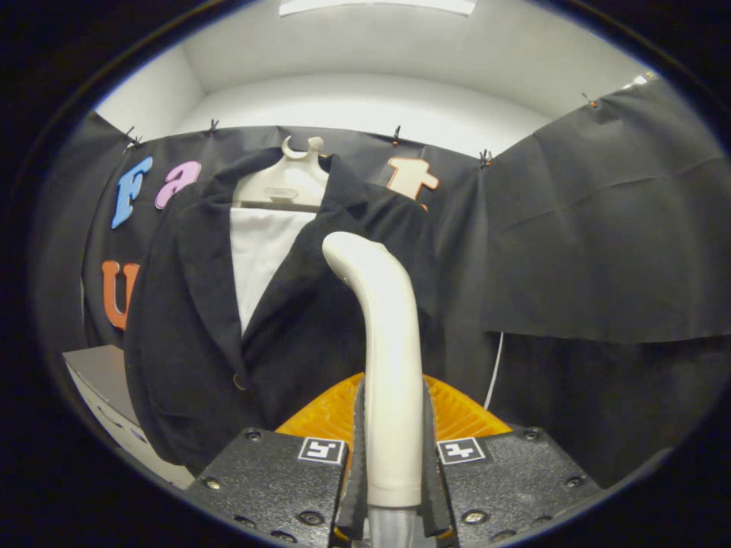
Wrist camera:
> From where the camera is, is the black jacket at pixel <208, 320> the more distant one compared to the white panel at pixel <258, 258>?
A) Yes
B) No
B
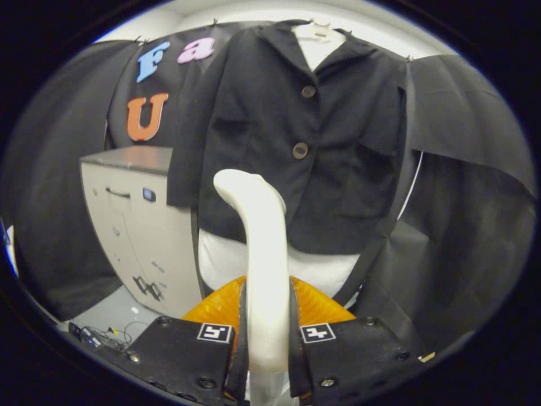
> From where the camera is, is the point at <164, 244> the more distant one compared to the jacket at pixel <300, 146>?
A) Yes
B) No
A
